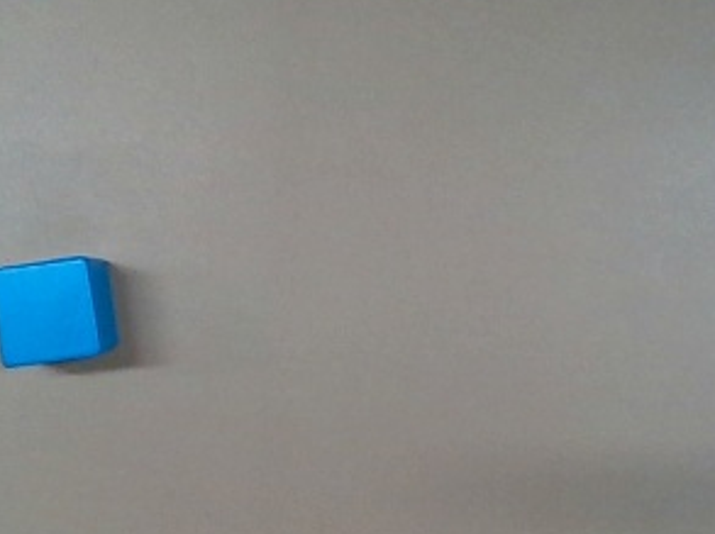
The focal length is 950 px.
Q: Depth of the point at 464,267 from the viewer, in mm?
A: The point at 464,267 sits about 506 millimeters away.
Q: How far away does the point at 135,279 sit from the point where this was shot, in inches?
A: Depth: 19.5 inches.
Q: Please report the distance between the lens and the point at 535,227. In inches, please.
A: It's roughly 20.0 inches from the lens.
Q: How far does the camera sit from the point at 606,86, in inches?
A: It's 20.1 inches away.
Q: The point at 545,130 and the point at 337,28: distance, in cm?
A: About 12.0 centimeters apart.
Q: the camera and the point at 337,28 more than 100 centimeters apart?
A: No.
